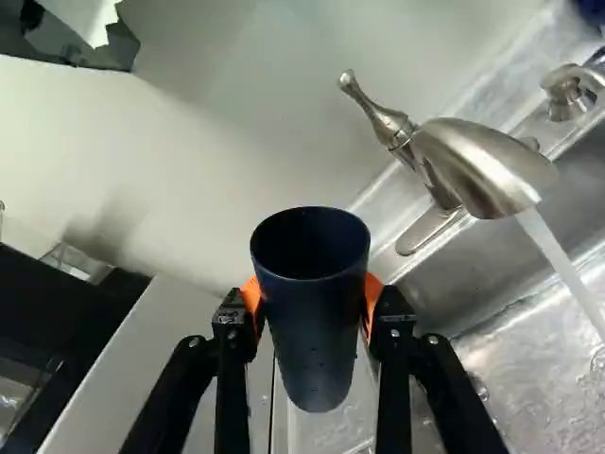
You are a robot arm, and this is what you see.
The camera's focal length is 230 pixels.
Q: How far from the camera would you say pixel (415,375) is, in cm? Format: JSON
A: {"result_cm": 11.6}
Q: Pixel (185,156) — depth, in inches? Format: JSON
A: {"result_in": 16.2}
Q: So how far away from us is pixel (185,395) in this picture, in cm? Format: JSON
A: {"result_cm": 10.3}
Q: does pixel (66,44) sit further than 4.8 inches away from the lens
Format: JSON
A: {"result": true}
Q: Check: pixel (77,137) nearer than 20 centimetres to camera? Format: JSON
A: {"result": false}
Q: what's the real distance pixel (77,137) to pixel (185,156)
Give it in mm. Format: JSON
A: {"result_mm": 182}
